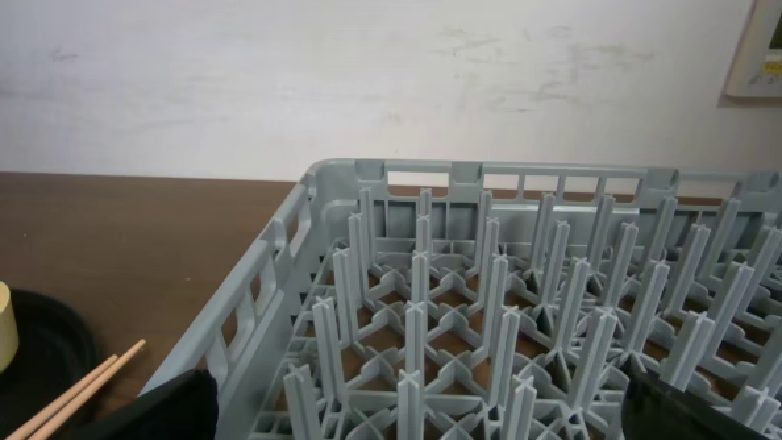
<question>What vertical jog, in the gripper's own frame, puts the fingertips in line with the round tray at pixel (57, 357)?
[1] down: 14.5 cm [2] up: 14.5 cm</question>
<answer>[1]</answer>
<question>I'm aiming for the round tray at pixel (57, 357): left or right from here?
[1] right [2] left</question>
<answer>[2]</answer>
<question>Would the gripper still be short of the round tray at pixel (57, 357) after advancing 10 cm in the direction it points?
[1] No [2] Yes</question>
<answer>[2]</answer>
